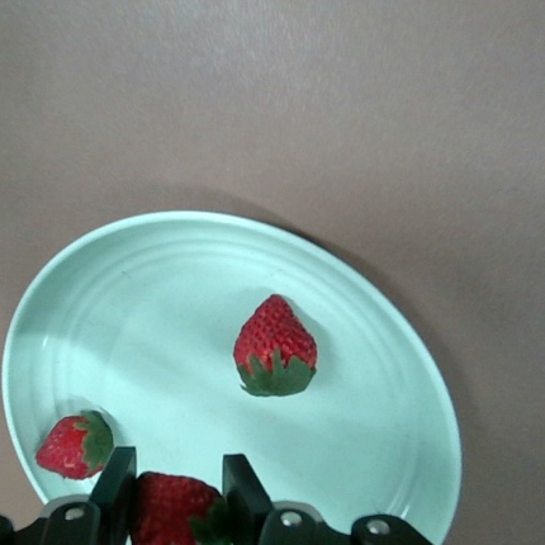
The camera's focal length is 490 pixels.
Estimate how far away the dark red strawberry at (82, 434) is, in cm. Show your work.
Actual span ≈ 3.3 cm
Edges: (62, 475), (94, 411)
Span in the image = √((94 − 62)² + (475 − 411)²) = 72 px
Distance = focal length × actual span ÷ span in the image = 490 × 3.3 ÷ 72 = 22.5 cm
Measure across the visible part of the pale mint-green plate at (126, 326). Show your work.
Actual span ≈ 18.2 cm
Edges: (6, 343), (447, 392)
Span in the image = √((447 − 6)² + (392 − 343)²) = 444 px
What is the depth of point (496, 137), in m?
0.16
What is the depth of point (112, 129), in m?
0.20
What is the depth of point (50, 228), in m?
0.23
